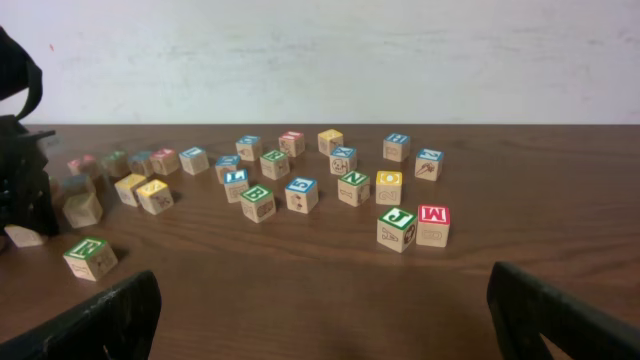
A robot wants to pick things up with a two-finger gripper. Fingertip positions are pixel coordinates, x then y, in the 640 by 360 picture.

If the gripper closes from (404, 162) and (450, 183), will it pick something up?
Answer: Yes

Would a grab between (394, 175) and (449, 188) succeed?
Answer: No

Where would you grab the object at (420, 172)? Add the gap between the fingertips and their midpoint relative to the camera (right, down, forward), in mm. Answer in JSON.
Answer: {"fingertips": [[403, 164], [455, 176]], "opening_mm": 72, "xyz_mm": [152, -11, 442]}

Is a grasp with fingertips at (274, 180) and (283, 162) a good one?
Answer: Yes

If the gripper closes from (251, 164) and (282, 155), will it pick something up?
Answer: No

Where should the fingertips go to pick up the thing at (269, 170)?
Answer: [[259, 175], [291, 164]]

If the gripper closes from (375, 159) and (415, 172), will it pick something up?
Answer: No

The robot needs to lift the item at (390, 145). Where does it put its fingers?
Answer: [[377, 148], [415, 158]]

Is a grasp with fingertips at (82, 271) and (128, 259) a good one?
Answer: No

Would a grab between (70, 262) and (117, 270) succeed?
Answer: Yes

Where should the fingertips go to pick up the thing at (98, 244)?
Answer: [[93, 282], [116, 250]]

